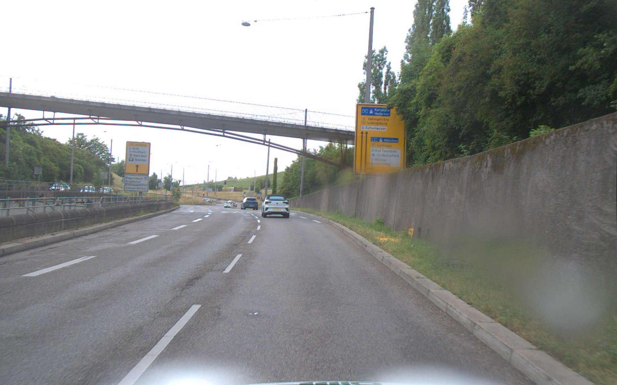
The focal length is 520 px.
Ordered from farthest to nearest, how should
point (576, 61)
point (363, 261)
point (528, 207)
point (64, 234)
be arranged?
point (64, 234) > point (363, 261) > point (576, 61) > point (528, 207)

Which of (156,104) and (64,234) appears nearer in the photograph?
(64,234)

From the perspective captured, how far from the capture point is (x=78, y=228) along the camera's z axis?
697 inches

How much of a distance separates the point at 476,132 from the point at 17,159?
54.2m

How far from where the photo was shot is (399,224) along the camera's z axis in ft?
59.3

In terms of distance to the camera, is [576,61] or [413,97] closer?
[576,61]

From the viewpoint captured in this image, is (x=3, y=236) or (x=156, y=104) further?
(x=156, y=104)

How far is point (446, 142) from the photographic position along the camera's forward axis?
18898 millimetres

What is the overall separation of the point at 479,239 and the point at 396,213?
869 cm

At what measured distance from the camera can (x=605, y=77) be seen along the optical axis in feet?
30.7

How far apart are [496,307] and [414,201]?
1035cm

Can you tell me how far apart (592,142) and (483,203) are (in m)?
3.70

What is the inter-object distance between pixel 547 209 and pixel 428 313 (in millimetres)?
2460

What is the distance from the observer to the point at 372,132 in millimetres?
27532

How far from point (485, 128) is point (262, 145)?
1200 inches

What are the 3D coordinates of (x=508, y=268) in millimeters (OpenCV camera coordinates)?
(3133, 1215, 8351)

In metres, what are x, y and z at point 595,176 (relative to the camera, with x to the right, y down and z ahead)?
(3.56, -0.15, 6.56)

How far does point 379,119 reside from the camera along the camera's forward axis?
27.6 m

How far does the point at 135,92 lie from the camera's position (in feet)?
133

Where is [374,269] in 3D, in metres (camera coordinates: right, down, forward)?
(1.31, 1.63, 11.03)

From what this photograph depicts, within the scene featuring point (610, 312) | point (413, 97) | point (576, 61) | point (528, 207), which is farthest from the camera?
point (413, 97)

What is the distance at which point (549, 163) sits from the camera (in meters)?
7.80

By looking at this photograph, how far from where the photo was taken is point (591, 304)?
5.95 metres
